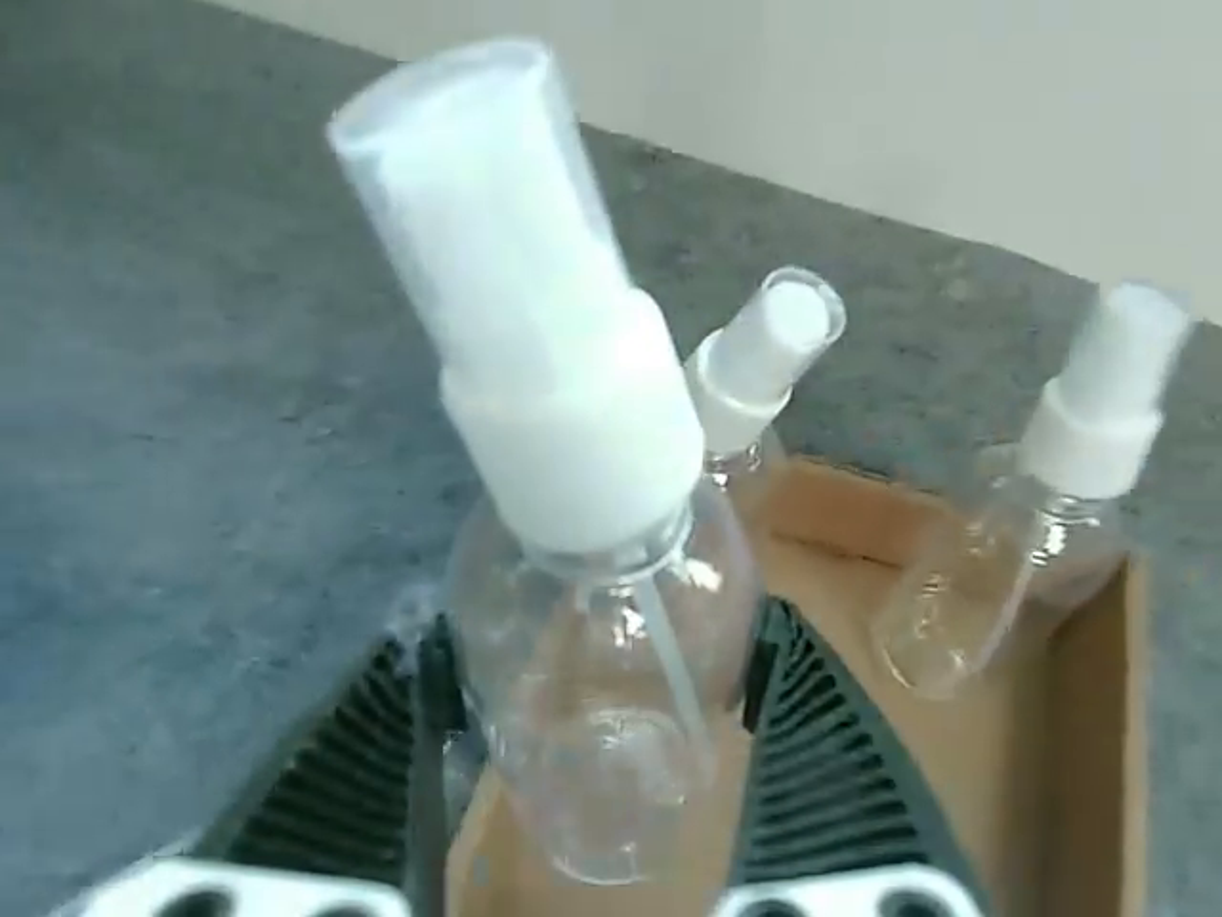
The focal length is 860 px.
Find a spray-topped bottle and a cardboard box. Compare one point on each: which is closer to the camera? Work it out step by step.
Spray-topped bottle: pixel (745, 371), depth ≈ 16.9 cm
Cardboard box: pixel (1033, 763), depth ≈ 25.1 cm
Depths: 16.9 < 25.1
Answer: spray-topped bottle
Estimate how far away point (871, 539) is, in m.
0.28
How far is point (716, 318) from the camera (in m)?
0.35
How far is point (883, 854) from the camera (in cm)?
8.0
